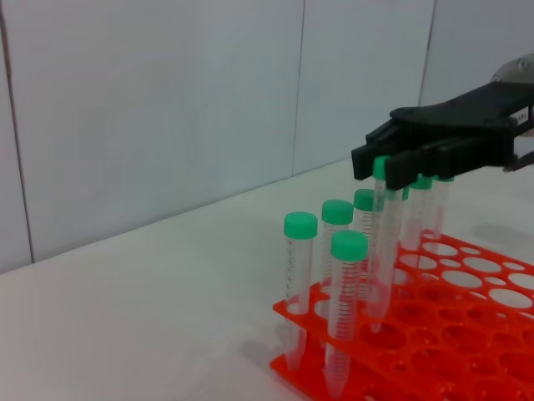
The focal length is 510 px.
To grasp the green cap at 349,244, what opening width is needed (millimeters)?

20mm.

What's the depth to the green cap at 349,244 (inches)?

11.4in.

